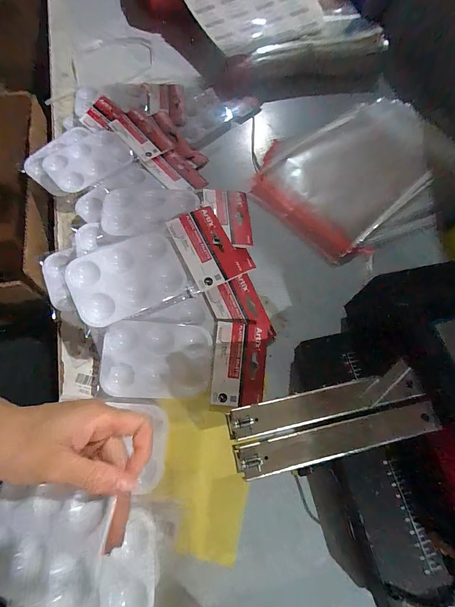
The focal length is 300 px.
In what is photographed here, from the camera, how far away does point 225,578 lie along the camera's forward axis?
295 mm

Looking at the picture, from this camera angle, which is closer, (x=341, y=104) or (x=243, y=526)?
(x=243, y=526)

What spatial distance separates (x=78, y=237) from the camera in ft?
1.24

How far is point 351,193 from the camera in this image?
0.50 meters

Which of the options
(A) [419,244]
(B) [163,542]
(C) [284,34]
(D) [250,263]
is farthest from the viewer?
(C) [284,34]

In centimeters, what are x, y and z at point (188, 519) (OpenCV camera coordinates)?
(-4.2, 22.9, 31.3)

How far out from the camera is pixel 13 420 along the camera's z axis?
0.21m

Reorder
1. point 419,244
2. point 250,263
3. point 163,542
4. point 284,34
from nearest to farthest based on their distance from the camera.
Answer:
1. point 163,542
2. point 250,263
3. point 419,244
4. point 284,34

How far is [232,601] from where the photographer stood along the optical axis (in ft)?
0.94

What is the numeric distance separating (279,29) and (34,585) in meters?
0.83

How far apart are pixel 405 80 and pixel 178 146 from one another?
1.522 feet

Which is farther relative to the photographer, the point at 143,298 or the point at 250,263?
the point at 250,263

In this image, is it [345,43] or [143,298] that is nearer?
[143,298]

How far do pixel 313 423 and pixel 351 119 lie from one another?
23.33 inches

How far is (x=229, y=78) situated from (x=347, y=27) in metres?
0.26

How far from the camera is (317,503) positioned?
12.46 inches

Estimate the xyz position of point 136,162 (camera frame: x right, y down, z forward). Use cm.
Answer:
(-14.5, -22.5, 47.1)

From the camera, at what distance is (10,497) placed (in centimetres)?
24.2

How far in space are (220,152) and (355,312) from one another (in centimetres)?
37.4

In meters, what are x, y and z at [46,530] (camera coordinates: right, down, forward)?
(-0.135, 0.169, 0.220)

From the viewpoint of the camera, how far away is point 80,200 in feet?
1.42

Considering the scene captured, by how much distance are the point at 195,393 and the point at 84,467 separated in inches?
6.52

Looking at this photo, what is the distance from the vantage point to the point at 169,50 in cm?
63.2
